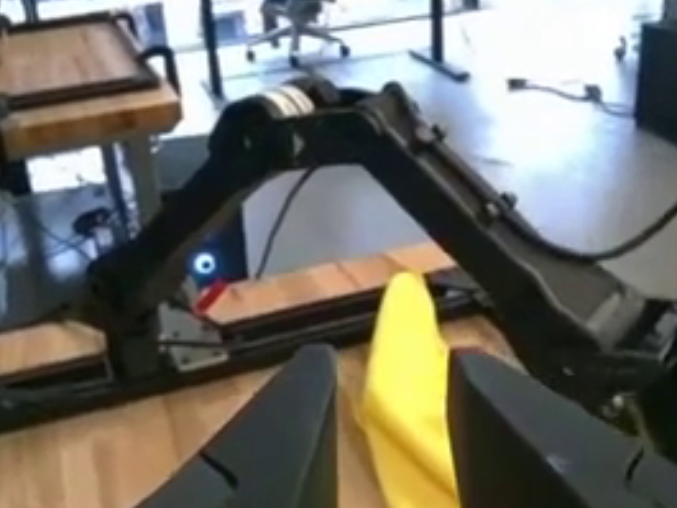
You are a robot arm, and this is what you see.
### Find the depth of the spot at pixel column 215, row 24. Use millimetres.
4906 millimetres

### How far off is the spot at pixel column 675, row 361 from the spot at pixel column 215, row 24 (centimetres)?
476.3 centimetres

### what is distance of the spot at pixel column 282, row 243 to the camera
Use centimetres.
309.4 centimetres

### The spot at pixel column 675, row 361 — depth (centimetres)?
45.5 centimetres

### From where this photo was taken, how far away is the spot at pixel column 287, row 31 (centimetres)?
508.5 centimetres

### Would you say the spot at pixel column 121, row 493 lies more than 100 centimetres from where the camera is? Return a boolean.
False

